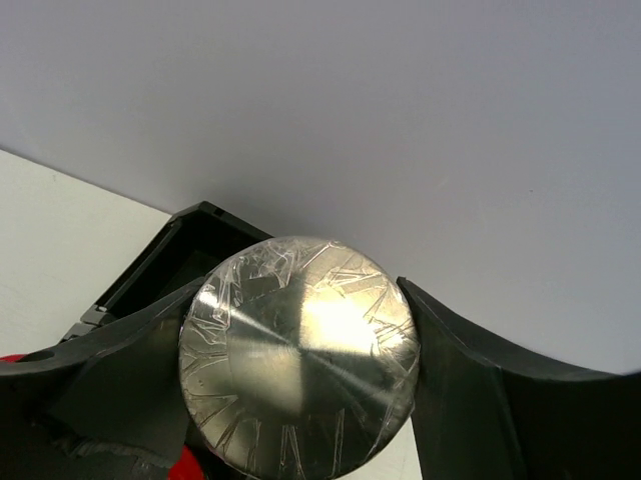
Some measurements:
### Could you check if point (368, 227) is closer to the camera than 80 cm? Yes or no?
Yes.

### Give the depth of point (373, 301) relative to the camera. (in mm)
Roughly 110 mm.

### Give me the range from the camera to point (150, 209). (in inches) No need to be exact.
Roughly 16 in.

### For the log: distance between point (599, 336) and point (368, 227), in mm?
Roughly 218 mm.

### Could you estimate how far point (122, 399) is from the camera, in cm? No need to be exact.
Roughly 8 cm.

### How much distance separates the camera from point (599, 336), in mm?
Roughly 328 mm.

